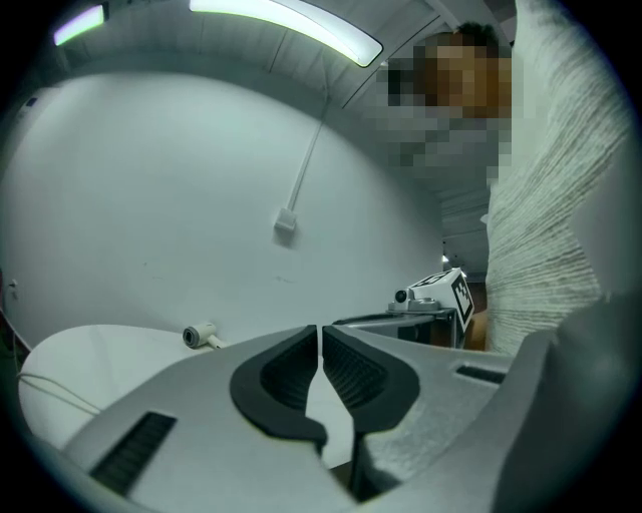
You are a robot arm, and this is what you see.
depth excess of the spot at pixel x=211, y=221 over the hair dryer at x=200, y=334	6 inches
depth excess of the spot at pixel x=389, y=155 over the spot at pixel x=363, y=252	14 inches
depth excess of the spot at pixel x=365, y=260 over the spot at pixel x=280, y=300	11 inches
